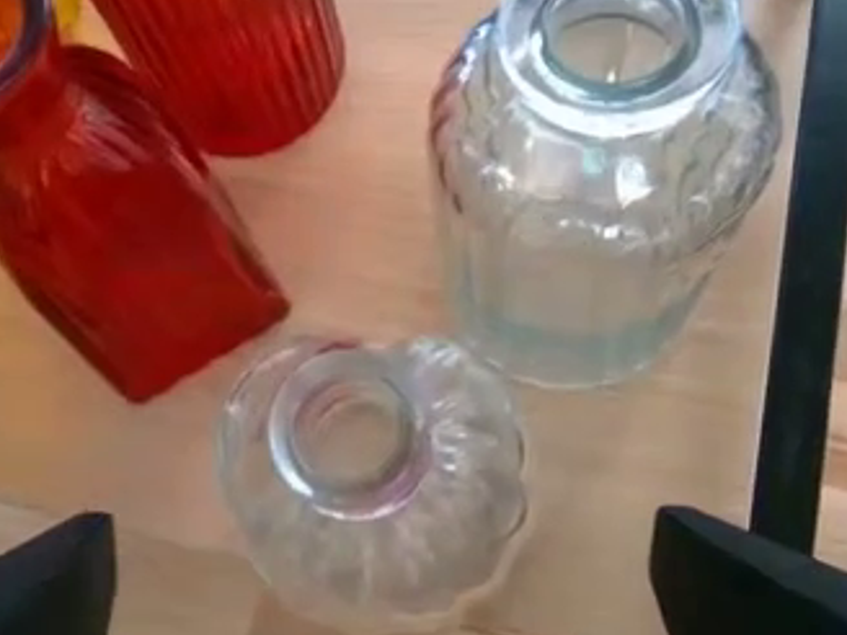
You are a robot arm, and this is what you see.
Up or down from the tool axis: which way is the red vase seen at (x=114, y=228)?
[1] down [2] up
2
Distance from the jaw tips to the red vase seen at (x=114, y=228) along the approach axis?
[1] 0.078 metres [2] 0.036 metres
1
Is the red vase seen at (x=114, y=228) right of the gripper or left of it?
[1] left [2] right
1
